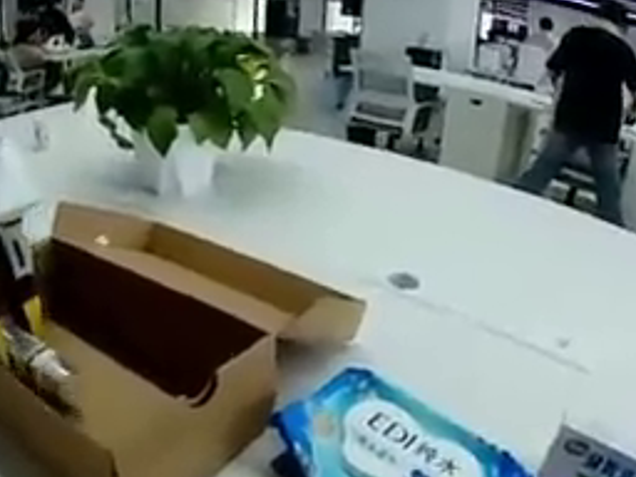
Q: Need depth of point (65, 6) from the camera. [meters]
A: Roughly 5.789 meters
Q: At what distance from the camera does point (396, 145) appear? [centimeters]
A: Roughly 367.5 centimeters
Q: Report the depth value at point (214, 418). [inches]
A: Roughly 12.8 inches
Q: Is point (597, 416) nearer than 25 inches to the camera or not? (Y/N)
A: Y
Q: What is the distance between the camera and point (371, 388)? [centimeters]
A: Roughly 39.9 centimeters
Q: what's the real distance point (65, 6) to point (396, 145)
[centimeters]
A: Roughly 493.3 centimeters
